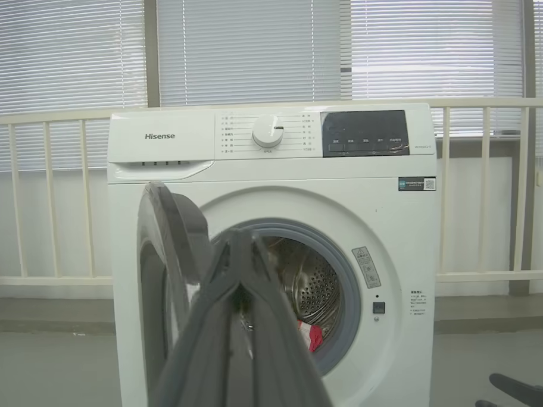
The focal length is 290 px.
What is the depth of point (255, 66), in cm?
138.8
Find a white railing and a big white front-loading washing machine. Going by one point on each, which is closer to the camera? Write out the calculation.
White railing: at (476, 276), depth ≈ 139.7 cm
Big white front-loading washing machine: at (311, 172), depth ≈ 50.2 cm
Depths: 50.2 < 139.7
Answer: big white front-loading washing machine
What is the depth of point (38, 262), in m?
1.44
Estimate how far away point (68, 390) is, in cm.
98.7
